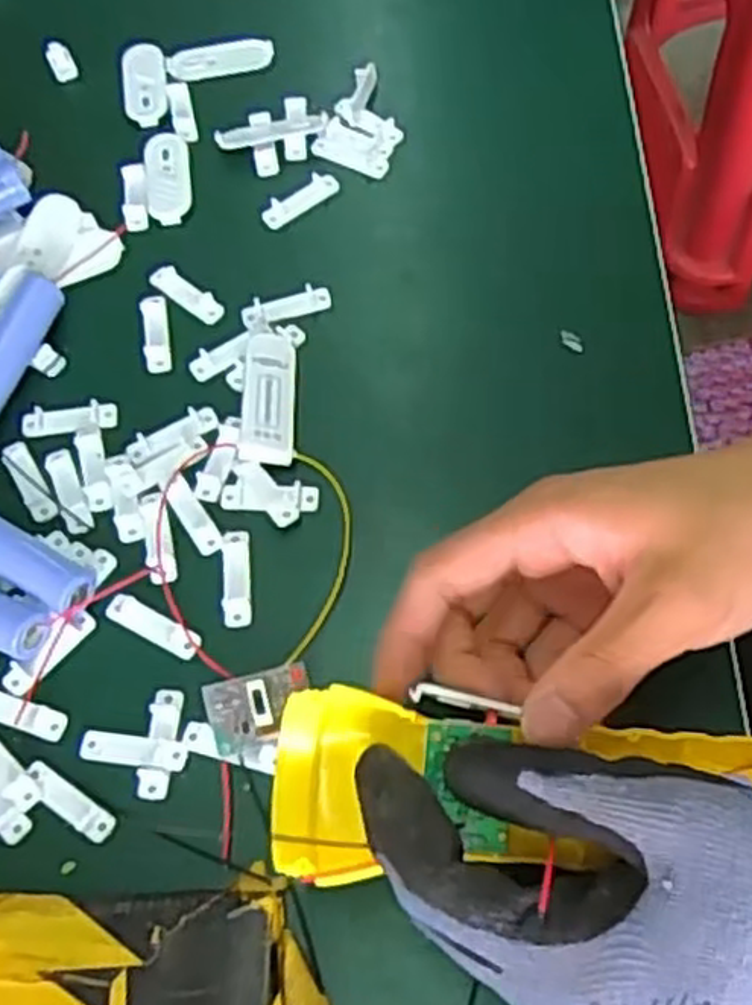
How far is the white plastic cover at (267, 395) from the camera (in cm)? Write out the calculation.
Edge pixels: (270, 327), (266, 466)
Real span ≈ 5.5 cm
Apparent span = √((270 - 266)² + (466 - 327)²) = 139 px
Focal length ≈ 1030 px
Depth = focal length · real span / apparent span = 1030 · 5.5 / 139 = 40.8 cm
